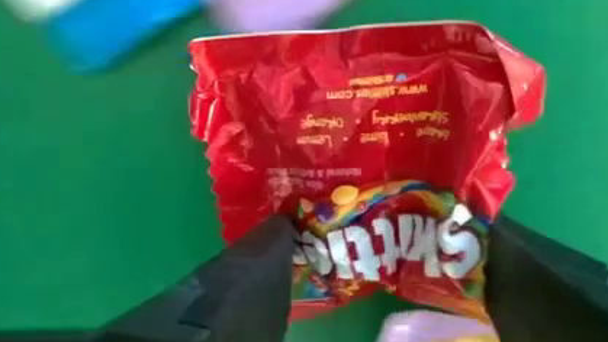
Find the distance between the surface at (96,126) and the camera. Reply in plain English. It's 10.8 cm away.
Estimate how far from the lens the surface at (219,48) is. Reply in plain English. About 9.4 cm from the camera.
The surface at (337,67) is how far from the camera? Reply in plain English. The surface at (337,67) sits about 9.0 cm away.
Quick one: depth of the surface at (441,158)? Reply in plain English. Around 9.0 cm.
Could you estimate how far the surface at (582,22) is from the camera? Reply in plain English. The surface at (582,22) sits about 10.6 cm away.
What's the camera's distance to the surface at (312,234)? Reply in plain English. 9.7 cm from the camera.
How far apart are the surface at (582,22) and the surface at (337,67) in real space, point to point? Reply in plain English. approx 6.5 cm
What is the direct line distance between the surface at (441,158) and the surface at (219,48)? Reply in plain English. approx 4.9 cm
